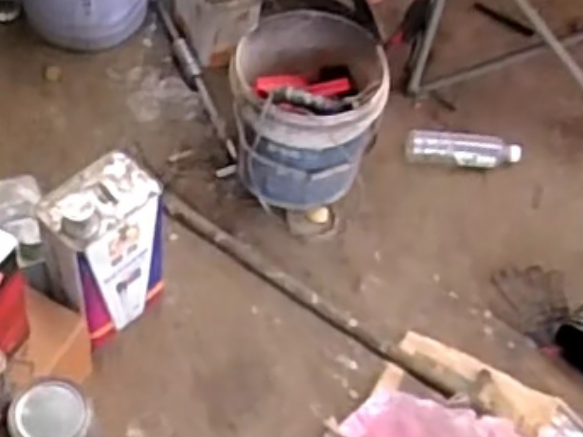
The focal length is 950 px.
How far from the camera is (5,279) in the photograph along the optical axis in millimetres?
1175

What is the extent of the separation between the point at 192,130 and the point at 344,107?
338mm

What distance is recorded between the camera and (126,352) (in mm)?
1513

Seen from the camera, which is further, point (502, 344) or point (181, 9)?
point (181, 9)

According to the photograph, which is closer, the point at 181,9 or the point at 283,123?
the point at 283,123

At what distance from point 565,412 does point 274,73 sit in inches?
29.03

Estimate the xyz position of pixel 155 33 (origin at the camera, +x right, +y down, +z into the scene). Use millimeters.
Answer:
(-264, -360, 1841)

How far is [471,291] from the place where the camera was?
1.589m

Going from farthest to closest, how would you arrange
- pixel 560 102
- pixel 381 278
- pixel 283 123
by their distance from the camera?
pixel 560 102 > pixel 381 278 > pixel 283 123

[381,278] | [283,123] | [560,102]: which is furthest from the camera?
[560,102]

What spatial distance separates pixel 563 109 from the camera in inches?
73.47

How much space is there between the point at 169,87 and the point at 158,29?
18.0cm

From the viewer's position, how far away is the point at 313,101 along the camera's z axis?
150.4cm

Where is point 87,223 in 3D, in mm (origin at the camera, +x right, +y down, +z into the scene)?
(-275, 7, 1275)

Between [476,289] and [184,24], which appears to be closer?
[476,289]

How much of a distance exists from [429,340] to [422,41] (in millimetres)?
537

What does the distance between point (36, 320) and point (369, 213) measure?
61.6cm

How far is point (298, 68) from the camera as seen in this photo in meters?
1.645

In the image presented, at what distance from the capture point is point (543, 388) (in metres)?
1.569

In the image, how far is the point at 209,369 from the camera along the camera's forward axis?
152.1cm

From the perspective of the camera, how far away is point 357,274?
5.349 ft

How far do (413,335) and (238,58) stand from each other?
0.529m

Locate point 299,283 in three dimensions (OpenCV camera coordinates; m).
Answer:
(0.014, 0.107, 1.584)
